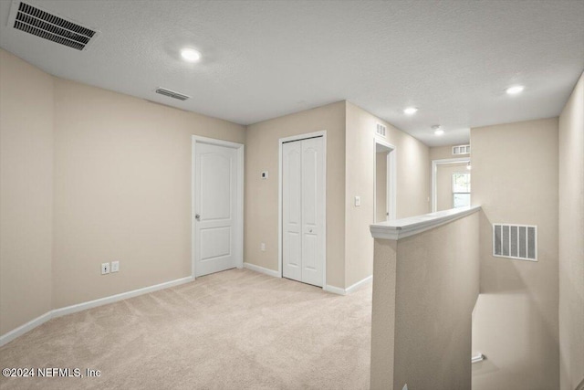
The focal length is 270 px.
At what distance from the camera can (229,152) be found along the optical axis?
4.71m

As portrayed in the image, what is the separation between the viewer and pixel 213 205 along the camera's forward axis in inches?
174

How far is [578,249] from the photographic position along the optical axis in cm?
285

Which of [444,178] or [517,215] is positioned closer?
[517,215]

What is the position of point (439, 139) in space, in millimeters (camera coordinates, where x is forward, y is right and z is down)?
(5984, 3273, -1236)

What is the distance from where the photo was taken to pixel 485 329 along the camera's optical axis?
473 cm

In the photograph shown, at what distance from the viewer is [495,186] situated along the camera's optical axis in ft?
15.5

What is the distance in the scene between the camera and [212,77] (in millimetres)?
2877

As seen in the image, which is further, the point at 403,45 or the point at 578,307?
the point at 578,307

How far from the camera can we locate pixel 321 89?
3.22 m

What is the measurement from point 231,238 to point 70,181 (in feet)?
7.86

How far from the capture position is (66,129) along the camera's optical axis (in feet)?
9.62

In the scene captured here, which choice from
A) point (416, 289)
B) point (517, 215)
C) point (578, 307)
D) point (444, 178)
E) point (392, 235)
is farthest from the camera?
point (444, 178)

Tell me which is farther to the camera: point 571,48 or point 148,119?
point 148,119

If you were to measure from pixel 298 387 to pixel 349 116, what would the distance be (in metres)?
3.04

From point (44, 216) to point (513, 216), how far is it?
21.4 ft

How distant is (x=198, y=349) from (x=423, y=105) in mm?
3949

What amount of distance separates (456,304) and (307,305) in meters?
1.57

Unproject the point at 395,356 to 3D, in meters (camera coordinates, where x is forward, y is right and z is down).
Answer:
(1.44, 0.55, 0.86)

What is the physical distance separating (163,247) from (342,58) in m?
3.25

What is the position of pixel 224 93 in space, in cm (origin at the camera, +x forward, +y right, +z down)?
(334, -83, -125)

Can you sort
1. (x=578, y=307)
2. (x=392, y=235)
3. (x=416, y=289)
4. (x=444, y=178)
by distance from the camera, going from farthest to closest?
1. (x=444, y=178)
2. (x=578, y=307)
3. (x=416, y=289)
4. (x=392, y=235)

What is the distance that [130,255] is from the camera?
341 centimetres
